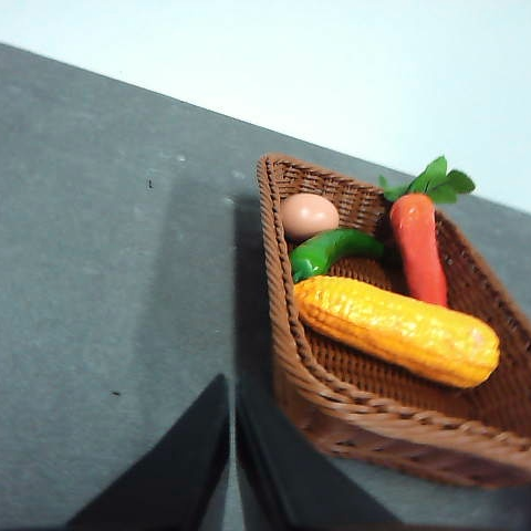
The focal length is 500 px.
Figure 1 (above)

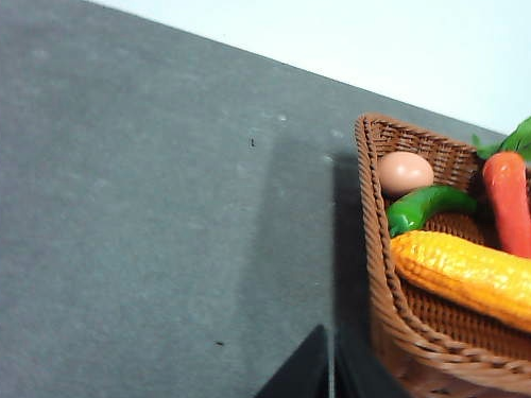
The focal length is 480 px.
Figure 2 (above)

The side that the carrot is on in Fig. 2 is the right.
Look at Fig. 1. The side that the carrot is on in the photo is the right.
